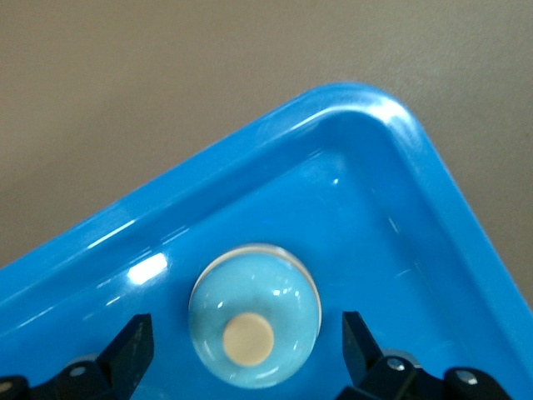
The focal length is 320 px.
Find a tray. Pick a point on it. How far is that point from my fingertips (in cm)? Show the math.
Where the fingertips would meet: at (247, 318), depth ≈ 16.4 cm
Tray: at (336, 178), depth ≈ 16.5 cm
Ahead = object depth - fingertip depth = 16.5 - 16.4 = 0.1 cm
Right of the fingertips ≈ 4.5 cm
Down from the fingertips ≈ -7.1 cm
Straight-line distance = √(ahead² + right² + down²) = √(0.1² + 4.5² + (-7.1)²) = 8.4 cm
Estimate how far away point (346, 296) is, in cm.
16.4
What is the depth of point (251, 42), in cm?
17.2
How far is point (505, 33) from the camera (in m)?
0.167
